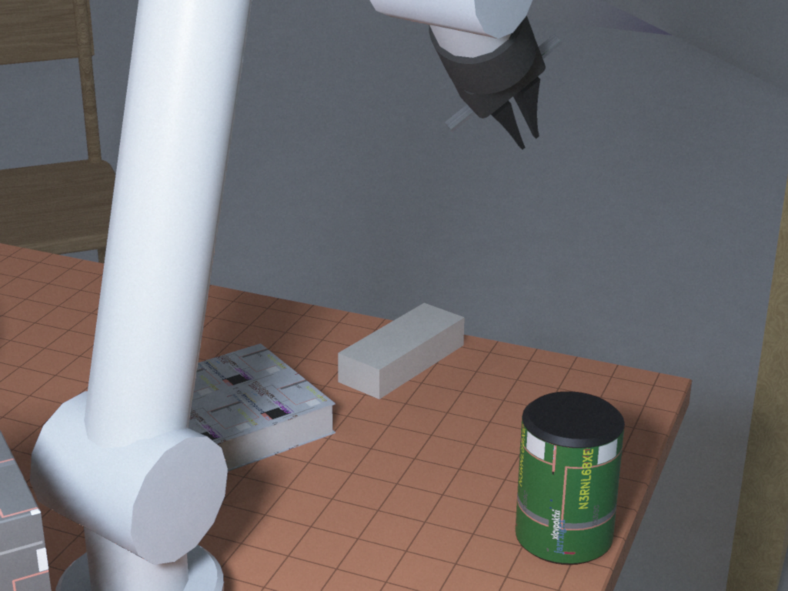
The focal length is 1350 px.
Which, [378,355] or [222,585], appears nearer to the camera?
[222,585]

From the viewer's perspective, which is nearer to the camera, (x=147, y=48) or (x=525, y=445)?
(x=147, y=48)

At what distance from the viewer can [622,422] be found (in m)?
0.970

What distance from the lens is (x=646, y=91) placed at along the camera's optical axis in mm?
4848

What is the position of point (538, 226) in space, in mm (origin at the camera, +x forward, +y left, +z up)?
(3757, -402, 192)

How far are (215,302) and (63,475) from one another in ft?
1.735

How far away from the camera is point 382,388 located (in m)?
1.203

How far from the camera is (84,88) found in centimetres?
282.4

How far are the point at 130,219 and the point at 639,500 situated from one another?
0.485 meters

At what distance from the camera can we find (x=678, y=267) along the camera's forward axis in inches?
138.87

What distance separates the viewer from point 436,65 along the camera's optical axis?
510.4cm

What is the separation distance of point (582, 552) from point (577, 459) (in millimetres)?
82

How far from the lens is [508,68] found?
101.9 cm

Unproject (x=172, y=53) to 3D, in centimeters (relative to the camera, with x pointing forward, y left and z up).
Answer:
(78.6, 12.9, 14.1)

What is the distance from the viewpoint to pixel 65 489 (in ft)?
2.805

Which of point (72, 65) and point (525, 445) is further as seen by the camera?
point (72, 65)

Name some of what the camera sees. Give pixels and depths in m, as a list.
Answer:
- block (400, 350): 1.222 m

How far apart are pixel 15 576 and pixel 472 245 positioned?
9.801 ft
